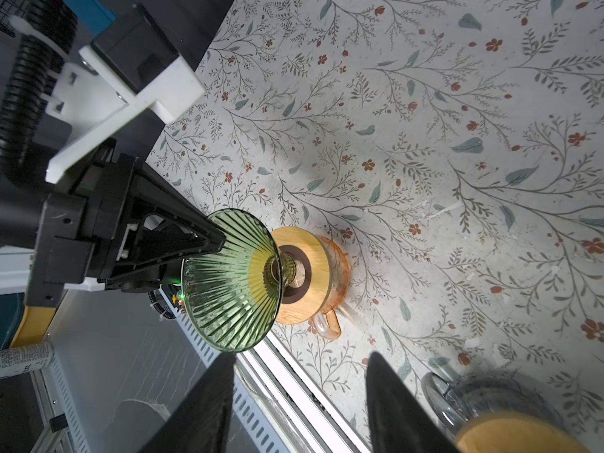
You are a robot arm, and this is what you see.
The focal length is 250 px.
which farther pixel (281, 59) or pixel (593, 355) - Pixel (281, 59)
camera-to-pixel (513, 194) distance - 287 mm
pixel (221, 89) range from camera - 515 mm
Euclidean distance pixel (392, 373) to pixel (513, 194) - 304 mm
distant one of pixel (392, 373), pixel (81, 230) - Pixel (81, 230)
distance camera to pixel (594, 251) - 254 mm
